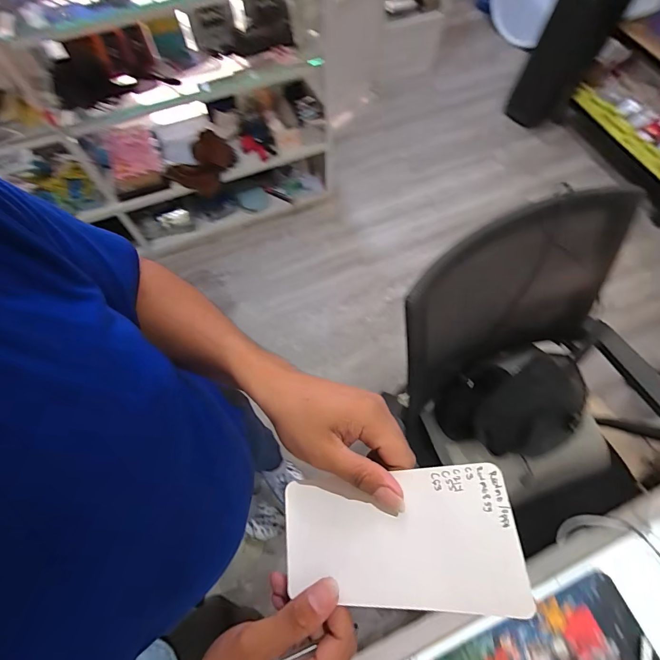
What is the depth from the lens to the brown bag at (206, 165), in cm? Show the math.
Opposite edges: (222, 137), (186, 188)
True size across the line of sight ≈ 25.6 cm
Size in the image = √((222 - 186)² + (188 - 137)²) = 62 px
Focal length ≈ 370 px
Distance = focal length × true size / size in the image = 370 × 25.6 / 62 = 152.8 cm
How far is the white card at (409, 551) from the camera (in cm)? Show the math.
Opposite edges: (286, 546), (519, 539)
True size across the line of sight ≈ 16.5 cm
Size in the image = √((519 - 286)² + (546 - 539)²) = 233 px
Distance = focal length × true size / size in the image = 370 × 16.5 / 233 = 26.2 cm
